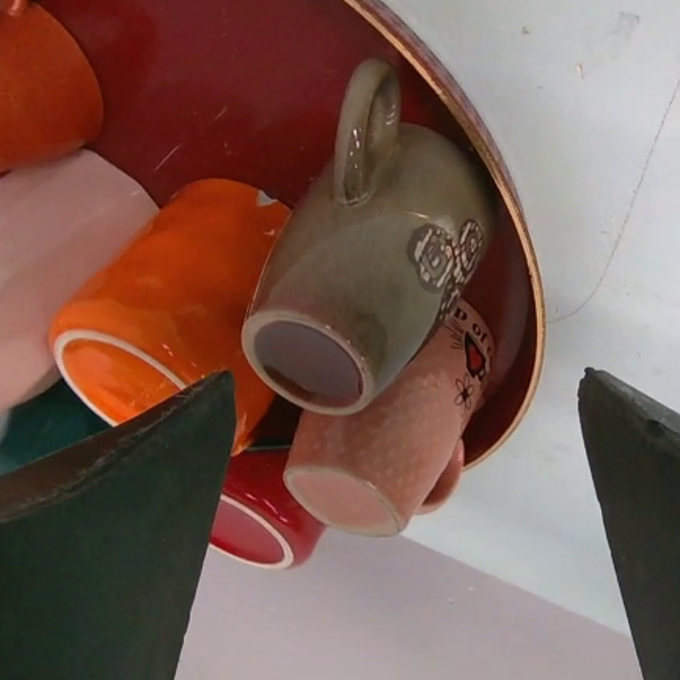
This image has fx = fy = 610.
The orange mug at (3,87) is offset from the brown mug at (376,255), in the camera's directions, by 0.14 m to the left, 0.06 m up and 0.05 m forward.
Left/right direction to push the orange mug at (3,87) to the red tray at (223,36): right.
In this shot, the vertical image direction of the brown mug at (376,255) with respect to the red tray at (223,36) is down.
